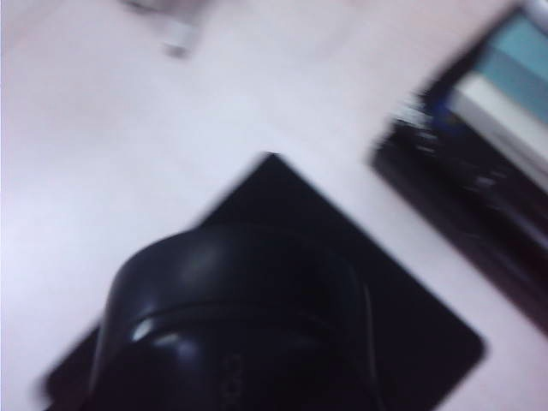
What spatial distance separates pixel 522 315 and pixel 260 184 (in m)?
0.17

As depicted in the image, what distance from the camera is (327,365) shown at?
2.77 inches

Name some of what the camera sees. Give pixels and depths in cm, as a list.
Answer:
- mouse (239, 325): 6.7 cm

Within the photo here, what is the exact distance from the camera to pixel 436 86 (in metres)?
0.21

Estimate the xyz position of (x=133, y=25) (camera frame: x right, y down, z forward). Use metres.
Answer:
(-0.120, -0.147, 0.322)

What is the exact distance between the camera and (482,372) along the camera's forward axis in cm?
21.3

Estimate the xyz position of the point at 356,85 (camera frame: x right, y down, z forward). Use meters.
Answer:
(0.053, -0.082, 0.268)

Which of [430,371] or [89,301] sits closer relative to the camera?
[430,371]

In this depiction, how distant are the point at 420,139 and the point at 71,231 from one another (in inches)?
9.69

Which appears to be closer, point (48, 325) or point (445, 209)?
point (445, 209)

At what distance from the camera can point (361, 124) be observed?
0.855 feet

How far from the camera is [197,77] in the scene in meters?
0.30

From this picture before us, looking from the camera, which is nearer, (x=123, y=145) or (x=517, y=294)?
(x=517, y=294)

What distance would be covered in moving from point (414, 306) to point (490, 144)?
0.323 feet

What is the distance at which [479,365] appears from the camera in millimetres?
214

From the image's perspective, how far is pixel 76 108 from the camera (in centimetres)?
31.3

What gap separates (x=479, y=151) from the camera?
7.64 inches
